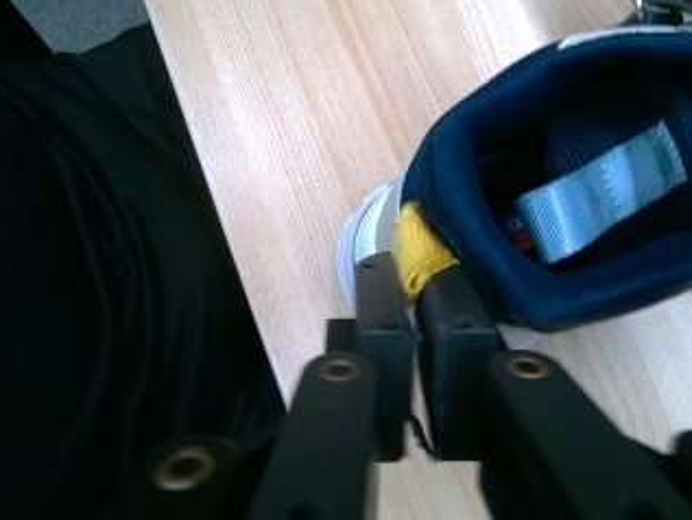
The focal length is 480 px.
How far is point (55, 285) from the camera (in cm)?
24.6
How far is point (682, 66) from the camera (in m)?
0.121
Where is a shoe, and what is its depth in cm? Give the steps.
Location: (610, 182)
Endpoints: (582, 33), (582, 322)
Size in pixels = 322 - 33 = 289 px
Physical size ≈ 7.3 cm
Distance = focal length · physical size / size in pixels = 480 · 7.3 / 289 = 12.1 cm
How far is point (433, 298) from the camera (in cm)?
8.7
